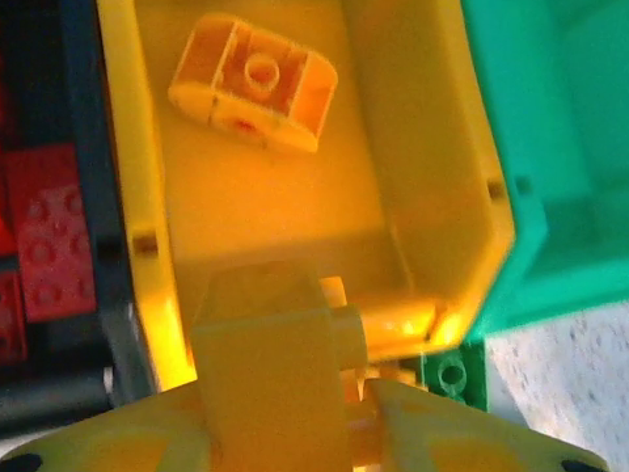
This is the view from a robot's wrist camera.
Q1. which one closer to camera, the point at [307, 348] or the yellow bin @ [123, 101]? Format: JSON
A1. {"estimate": "point at [307, 348]"}

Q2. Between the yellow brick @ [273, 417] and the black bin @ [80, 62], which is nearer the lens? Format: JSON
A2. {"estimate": "yellow brick"}

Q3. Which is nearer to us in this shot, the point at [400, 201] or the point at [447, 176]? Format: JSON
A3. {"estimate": "point at [447, 176]"}

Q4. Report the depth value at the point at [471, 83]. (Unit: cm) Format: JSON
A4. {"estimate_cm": 17.5}

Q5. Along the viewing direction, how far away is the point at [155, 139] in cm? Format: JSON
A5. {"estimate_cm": 15.2}

